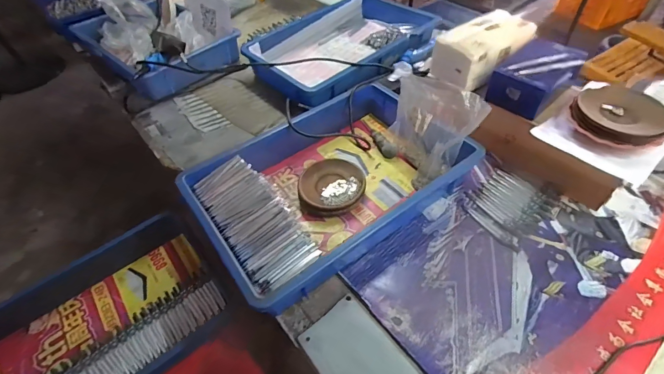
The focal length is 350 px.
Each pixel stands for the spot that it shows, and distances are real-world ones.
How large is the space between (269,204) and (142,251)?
0.382 metres

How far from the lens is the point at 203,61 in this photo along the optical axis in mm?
847

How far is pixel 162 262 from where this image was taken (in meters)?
0.718

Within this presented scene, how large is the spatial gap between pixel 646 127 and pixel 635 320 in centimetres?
26.8

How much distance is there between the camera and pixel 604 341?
0.435 m

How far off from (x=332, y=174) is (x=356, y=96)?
173mm

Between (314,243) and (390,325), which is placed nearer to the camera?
(390,325)

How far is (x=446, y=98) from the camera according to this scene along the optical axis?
575mm

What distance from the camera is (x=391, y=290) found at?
0.500 m

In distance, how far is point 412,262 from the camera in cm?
52.5

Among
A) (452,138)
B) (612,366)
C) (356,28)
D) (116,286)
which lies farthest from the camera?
(356,28)

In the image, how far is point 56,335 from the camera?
632 mm

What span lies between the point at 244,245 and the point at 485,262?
356 millimetres

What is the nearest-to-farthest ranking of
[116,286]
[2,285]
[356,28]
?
1. [116,286]
2. [356,28]
3. [2,285]

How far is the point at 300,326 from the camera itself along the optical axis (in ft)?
1.544

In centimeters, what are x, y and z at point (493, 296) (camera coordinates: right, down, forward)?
(22.4, 15.2, 48.3)

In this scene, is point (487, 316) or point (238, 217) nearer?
point (487, 316)

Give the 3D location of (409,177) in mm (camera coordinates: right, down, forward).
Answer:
(140, -17, 627)

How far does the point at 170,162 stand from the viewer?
2.327 ft

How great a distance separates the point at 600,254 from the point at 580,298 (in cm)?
8.7

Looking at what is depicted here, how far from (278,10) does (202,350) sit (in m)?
1.004

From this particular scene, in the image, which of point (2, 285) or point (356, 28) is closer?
point (356, 28)

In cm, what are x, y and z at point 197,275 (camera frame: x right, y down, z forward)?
(-25.3, 16.6, 65.8)
